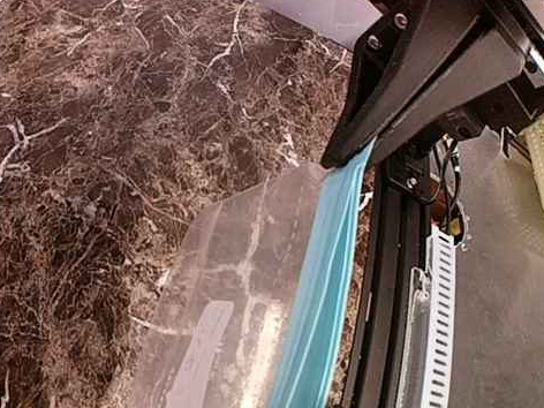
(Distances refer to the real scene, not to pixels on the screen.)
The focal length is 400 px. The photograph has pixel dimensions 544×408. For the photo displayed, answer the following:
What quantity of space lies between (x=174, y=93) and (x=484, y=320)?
1.408ft

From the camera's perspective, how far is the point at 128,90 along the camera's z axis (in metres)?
0.36

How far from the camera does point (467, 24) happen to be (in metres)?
0.12

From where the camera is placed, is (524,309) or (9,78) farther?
(524,309)

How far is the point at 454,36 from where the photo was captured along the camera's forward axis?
0.12 meters

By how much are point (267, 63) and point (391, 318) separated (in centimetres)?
32.7

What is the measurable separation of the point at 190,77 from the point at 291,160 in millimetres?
139

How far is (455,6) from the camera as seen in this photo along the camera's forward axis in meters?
0.11

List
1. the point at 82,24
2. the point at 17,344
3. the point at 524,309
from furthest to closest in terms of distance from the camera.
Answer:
the point at 524,309 → the point at 82,24 → the point at 17,344

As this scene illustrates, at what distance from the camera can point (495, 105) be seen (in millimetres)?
160

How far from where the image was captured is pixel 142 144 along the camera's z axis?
13.19 inches

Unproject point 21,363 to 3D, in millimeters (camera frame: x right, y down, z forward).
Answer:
(-164, 105, 209)

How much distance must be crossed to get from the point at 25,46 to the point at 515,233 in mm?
692

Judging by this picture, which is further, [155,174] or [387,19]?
[155,174]

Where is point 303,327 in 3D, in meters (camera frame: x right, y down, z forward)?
(0.009, 0.033, 0.103)

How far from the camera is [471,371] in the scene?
36.5 centimetres

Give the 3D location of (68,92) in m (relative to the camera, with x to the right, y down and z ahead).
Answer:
(-0.190, -0.107, 0.329)

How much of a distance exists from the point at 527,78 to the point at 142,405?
11.25 inches

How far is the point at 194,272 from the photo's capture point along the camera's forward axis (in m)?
0.30

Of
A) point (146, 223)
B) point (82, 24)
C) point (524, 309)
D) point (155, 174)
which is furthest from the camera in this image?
point (524, 309)

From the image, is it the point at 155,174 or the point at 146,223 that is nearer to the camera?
the point at 146,223

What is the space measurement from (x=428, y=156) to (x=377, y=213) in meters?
0.15

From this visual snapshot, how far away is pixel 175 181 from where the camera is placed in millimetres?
331
